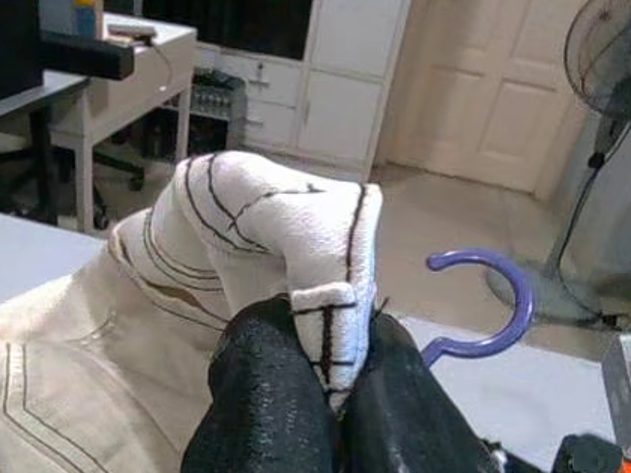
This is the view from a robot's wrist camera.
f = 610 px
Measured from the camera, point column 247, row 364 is 67 mm away.
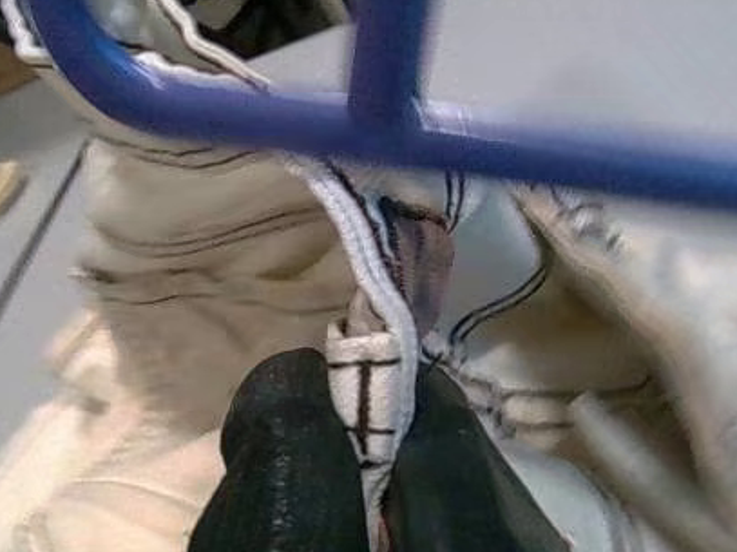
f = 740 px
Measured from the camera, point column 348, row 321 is 74 mm away.
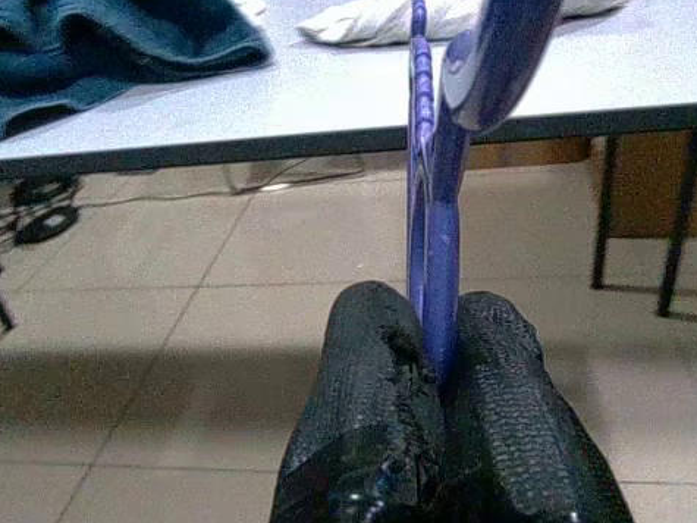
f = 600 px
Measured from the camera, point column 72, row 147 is 450 mm away.
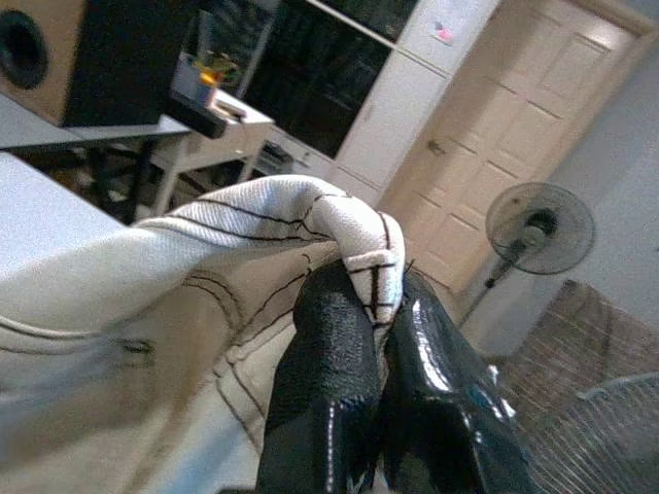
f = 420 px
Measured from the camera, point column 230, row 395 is 104 mm away.
